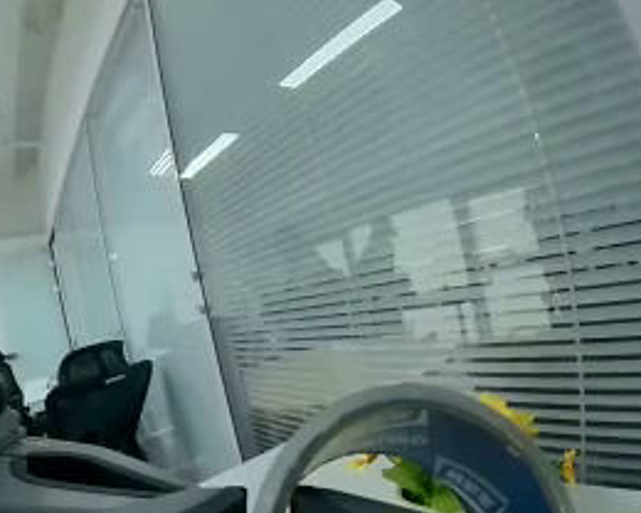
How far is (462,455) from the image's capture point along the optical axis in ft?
0.390

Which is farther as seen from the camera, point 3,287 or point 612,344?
point 3,287

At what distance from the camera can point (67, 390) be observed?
110.7cm

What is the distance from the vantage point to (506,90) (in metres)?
0.463

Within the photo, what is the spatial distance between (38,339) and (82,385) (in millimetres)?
3419

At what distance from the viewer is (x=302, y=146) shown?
739 mm

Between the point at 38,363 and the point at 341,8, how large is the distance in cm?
467.3

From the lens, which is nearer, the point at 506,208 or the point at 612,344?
the point at 612,344

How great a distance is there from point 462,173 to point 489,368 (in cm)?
28.6

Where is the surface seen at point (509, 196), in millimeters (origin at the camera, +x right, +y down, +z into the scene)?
(252, -84, 484)

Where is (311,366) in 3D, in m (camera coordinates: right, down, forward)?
(-0.016, 0.243, 0.801)

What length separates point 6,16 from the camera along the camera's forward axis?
194.0 cm

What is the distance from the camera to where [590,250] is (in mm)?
416

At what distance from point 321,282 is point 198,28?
80.3cm

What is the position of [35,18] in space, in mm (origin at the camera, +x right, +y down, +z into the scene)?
(-2081, -1911, 2142)

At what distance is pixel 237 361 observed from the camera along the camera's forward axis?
1025 mm

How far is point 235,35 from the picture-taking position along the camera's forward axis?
0.836m

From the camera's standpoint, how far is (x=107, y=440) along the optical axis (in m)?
1.281

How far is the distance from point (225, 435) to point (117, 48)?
1.697m

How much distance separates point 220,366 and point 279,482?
1032mm

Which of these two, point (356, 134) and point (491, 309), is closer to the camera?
point (491, 309)

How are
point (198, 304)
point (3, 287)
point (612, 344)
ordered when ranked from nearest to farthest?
1. point (612, 344)
2. point (198, 304)
3. point (3, 287)

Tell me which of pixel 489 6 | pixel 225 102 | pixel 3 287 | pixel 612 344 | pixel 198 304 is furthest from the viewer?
pixel 3 287
